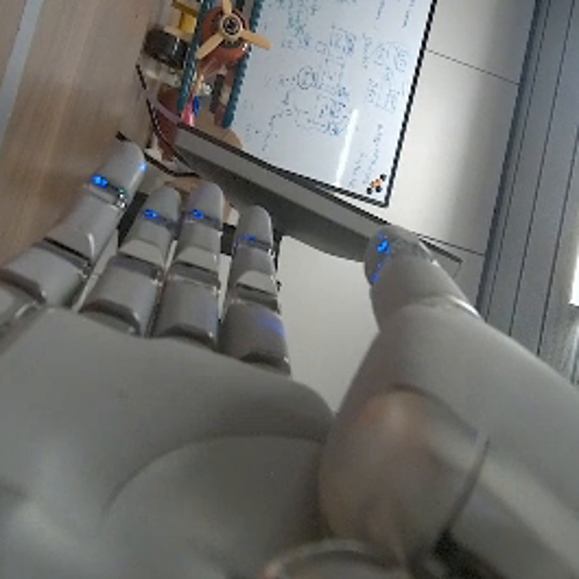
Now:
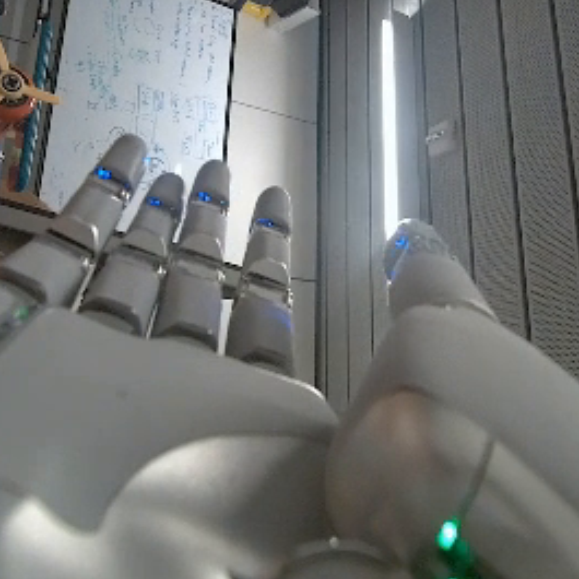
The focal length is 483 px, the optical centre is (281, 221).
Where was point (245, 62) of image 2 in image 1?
[448, 6]
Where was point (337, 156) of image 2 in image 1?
[537, 122]
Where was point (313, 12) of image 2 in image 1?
out of view
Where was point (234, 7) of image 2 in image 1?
out of view
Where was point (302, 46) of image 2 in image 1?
out of view
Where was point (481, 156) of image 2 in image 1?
out of view
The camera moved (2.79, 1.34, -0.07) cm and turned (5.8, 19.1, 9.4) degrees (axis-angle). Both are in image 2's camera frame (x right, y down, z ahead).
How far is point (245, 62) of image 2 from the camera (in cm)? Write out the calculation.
In image 1: (448, 6)
Lens distortion: small, but non-square pixels can throw off triangulation
Depth by eye ≈ 278.2 cm
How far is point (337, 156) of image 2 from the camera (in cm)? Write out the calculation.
In image 1: (537, 122)
Lens distortion: small, but non-square pixels can throw off triangulation
Depth by eye ≈ 272.1 cm
